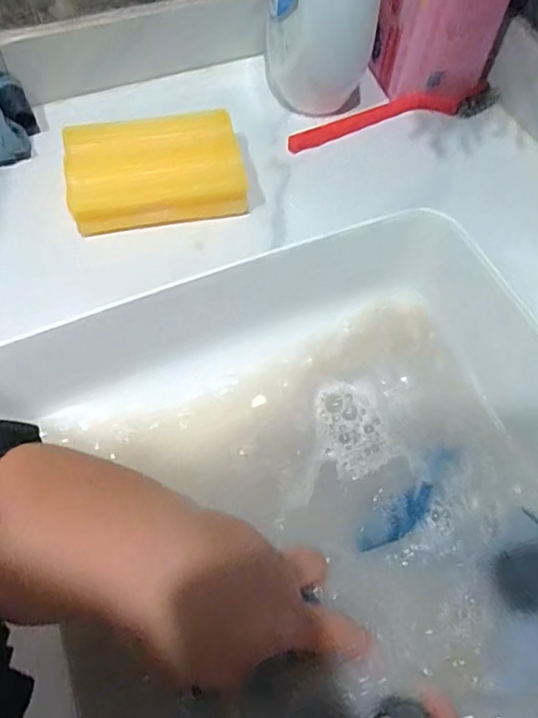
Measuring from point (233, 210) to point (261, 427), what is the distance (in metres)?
0.140

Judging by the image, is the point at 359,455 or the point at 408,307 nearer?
the point at 359,455

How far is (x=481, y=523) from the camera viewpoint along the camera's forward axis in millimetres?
338

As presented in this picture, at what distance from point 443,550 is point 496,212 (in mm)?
225

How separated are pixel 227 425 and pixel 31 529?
0.168 meters

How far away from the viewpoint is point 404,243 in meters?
0.376

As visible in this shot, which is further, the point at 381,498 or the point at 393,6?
the point at 393,6

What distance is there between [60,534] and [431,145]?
13.94 inches

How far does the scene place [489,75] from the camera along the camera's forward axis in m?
0.424

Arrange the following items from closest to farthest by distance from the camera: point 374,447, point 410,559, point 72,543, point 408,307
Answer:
point 72,543
point 410,559
point 374,447
point 408,307

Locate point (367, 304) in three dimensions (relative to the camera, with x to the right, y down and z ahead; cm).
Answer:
(6.9, -3.8, 39.8)

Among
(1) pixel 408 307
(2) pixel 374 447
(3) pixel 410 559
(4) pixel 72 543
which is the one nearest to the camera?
(4) pixel 72 543

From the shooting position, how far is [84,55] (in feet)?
1.285

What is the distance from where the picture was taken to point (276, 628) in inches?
9.73

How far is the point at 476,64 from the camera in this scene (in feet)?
1.321

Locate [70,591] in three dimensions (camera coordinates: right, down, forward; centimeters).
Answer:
(-7.2, 8.4, 20.5)

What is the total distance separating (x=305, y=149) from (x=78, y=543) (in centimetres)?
29.8

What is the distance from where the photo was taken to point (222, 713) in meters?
0.286

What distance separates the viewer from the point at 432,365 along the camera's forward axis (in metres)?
0.391

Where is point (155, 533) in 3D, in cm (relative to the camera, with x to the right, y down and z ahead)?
(-4.5, 6.9, 22.3)

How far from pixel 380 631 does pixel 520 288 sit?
220mm

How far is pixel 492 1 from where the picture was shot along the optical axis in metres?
0.370
